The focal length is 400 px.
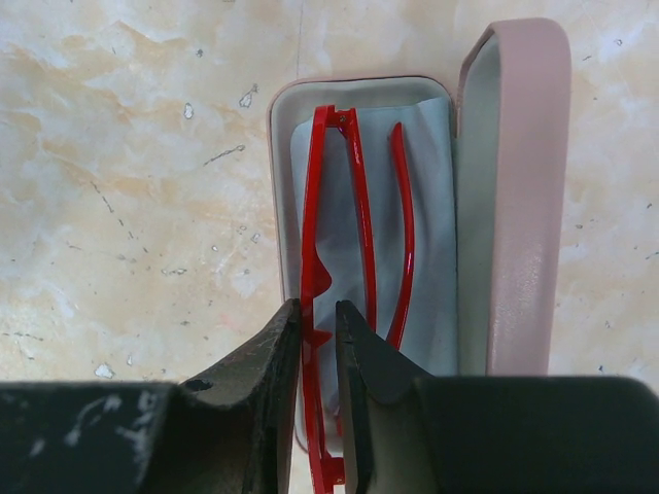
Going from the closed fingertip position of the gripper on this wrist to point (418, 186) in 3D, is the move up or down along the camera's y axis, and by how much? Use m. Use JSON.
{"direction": "up", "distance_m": 0.043}

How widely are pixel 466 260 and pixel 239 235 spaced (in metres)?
0.094

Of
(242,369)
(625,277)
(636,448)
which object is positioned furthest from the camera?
(625,277)

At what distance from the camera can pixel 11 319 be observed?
18.8cm

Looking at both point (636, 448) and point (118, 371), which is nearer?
point (636, 448)

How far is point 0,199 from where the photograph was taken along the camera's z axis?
174 millimetres

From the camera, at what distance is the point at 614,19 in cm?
15.0

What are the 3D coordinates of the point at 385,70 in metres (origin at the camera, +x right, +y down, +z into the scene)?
(0.022, -0.070, 0.157)

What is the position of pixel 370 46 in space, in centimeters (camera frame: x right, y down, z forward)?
(1.6, -7.9, 15.5)

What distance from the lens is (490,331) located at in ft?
0.310

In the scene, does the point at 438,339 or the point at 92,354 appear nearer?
the point at 438,339

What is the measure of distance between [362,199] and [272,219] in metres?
0.043

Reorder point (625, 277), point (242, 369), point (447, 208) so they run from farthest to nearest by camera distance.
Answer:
1. point (625, 277)
2. point (447, 208)
3. point (242, 369)

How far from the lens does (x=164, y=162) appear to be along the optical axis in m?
0.168

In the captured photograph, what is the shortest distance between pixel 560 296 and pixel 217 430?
0.175m

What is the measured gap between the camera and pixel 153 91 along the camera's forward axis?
161mm

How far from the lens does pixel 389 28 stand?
0.153m

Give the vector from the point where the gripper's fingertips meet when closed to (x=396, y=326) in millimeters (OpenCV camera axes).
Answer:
(29, 9, 5)

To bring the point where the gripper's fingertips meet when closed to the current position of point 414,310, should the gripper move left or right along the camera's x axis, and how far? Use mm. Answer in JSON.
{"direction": "right", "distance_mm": 37}

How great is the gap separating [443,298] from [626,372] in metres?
0.106

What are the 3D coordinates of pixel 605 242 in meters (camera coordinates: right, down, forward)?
(0.118, -0.003, 0.170)

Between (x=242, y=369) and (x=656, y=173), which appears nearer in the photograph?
(x=242, y=369)

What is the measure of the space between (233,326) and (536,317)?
13.3 centimetres

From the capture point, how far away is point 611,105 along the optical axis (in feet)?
0.515

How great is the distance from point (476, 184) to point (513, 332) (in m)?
0.055

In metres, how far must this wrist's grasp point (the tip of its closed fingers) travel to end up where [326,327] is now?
0.024

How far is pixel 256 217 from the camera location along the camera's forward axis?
17.3cm
